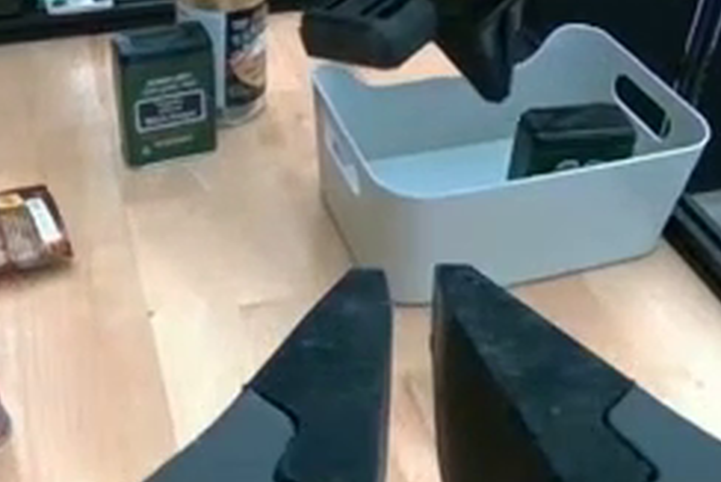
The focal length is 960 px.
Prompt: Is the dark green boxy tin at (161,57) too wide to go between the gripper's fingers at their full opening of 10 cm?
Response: No

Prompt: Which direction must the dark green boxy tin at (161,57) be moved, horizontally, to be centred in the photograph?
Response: Right

